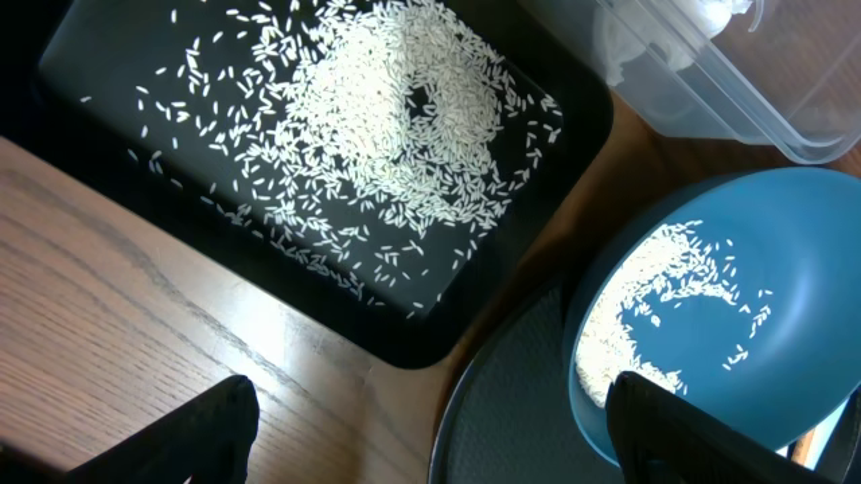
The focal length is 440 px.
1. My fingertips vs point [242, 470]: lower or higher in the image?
higher
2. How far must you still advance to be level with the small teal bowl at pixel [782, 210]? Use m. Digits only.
0.172
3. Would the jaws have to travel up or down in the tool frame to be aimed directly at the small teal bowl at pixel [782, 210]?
down
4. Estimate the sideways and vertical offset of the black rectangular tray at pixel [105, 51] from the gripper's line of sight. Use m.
left: 0.174, up: 0.063
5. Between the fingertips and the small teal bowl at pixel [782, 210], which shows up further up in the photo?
the small teal bowl at pixel [782, 210]
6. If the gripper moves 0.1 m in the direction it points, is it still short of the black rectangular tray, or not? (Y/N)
Y
